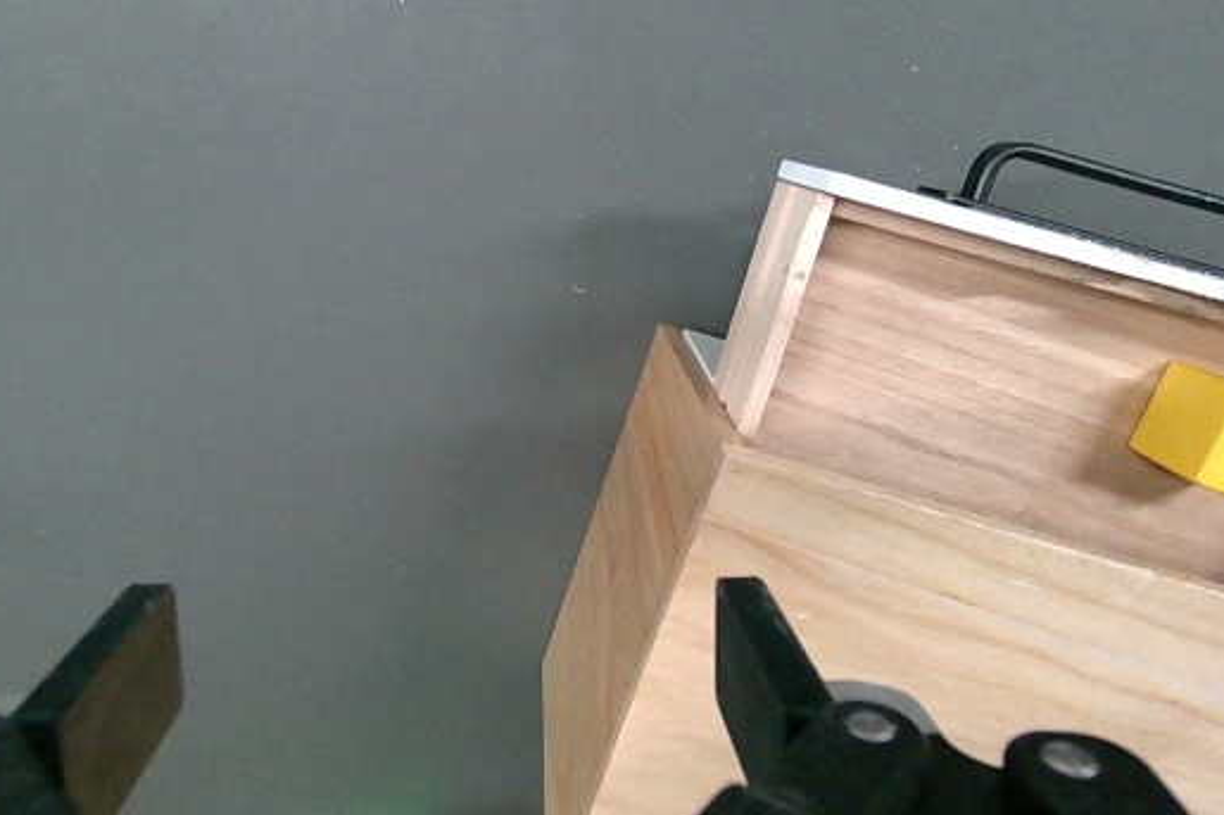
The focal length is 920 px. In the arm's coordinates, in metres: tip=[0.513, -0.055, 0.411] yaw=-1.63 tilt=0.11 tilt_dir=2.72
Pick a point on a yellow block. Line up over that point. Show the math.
Yellow block: at (1201, 426)
Going straight down, the gripper lands at: (519, 263)
Error right in the picture ≈ 0.310 m
Error up in the picture ≈ -0.051 m
Picture right, in the arm's axes = (cos(yaw), sin(yaw)) = (cos(-1.63), sin(-1.63)) = (-0.059, -0.998)
Picture up, in the arm's axes = (-sin(yaw), cos(yaw)) = (0.998, -0.059)
Move = error right · picture right + error up · picture up = 0.310 · (-0.059, -0.998) + (-0.051) · (0.998, -0.059) = (-0.069, -0.306) m
Goal = tip + move = (0.513, -0.055) + (-0.069, -0.306) = (0.444, -0.361) m
Length of the move = √((-0.069)² + (-0.306)²) = 0.314 m
Already lined up (within 0.02 m)? 0.314 ≥ 0.02, so no
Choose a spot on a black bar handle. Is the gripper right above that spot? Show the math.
Black bar handle: at (989, 162)
Going straight down, the gripper lands at: (519, 263)
Error right in the picture ≈ 0.216 m
Error up in the picture ≈ 0.067 m
Picture right, in the arm's axes = (cos(yaw), sin(yaw)) = (cos(-1.63), sin(-1.63)) = (-0.059, -0.998)
Picture up, in the arm's axes = (-sin(yaw), cos(yaw)) = (0.998, -0.059)
Move = error right · picture right + error up · picture up = 0.216 · (-0.059, -0.998) + 0.067 · (0.998, -0.059) = (0.054, -0.220) m
Goal = tip + move = (0.513, -0.055) + (0.054, -0.220) = (0.567, -0.275) m
Length of the move = √(0.054² + (-0.220)²) = 0.227 m
Lined up (within 0.02 m)? 0.227 ≥ 0.02, so no
